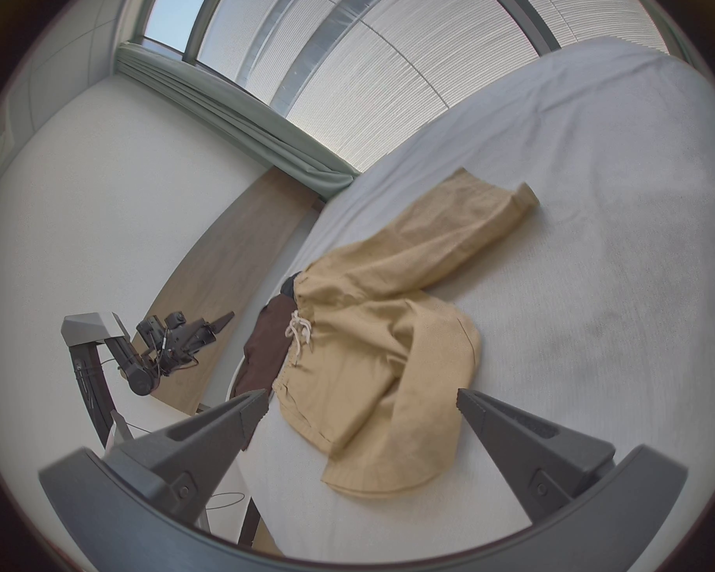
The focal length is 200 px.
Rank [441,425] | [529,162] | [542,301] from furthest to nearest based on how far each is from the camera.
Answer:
1. [529,162]
2. [542,301]
3. [441,425]

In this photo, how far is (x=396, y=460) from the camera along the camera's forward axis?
10.4 cm

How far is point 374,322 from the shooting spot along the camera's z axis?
239 mm

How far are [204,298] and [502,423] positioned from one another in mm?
1084

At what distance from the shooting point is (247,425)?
0.223 ft

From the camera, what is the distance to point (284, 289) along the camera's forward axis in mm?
614

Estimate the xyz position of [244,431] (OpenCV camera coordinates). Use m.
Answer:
(-0.047, 0.059, 0.065)

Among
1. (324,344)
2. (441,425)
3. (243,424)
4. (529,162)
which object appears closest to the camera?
(243,424)

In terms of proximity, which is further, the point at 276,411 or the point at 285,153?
the point at 285,153

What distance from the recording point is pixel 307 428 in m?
0.238

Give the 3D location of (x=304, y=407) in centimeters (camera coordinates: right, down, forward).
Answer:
(-8.3, 18.7, 27.8)

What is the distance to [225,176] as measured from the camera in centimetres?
102.9

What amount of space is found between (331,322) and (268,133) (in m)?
1.313

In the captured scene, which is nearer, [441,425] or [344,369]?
[441,425]

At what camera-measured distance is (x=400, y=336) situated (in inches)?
7.64

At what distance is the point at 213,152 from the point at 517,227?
158.8 centimetres

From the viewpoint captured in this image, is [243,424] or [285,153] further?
[285,153]

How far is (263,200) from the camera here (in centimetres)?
113.6

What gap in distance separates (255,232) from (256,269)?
0.748ft

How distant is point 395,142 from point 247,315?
1246mm

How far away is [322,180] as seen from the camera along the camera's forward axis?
1.189 meters

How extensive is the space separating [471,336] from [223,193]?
136.6 centimetres

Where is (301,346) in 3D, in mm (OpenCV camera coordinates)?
(-115, 123, 395)
